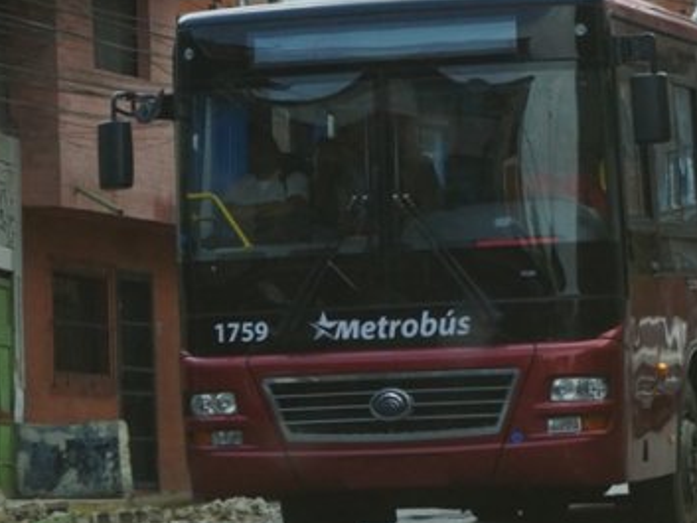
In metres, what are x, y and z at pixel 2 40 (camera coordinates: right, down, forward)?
(-4.03, -2.58, 29.80)

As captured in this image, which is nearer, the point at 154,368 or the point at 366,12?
the point at 366,12

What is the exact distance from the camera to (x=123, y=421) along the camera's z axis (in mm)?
30696

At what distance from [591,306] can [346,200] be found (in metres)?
1.47

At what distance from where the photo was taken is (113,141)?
14.3m

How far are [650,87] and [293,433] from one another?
8.84ft

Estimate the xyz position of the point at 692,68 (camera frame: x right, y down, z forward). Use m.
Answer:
(2.13, -1.20, 15.78)

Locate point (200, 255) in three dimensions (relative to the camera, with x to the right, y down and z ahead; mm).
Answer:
(-823, -33, 14194)

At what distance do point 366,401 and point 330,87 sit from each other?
69.5 inches

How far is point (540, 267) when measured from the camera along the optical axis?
539 inches

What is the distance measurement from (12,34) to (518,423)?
1734 centimetres

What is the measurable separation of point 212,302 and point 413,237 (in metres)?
1.20

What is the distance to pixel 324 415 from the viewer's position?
13828 millimetres

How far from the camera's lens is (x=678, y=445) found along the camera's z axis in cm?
1483

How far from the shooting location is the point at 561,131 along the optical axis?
13820mm

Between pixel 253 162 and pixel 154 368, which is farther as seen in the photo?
pixel 154 368

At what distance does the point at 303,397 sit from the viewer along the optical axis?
13867mm

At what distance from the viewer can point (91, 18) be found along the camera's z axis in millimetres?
31131

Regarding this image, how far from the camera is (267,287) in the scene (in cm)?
1401

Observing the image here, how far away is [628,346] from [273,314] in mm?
1946

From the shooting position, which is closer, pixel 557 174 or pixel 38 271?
pixel 557 174
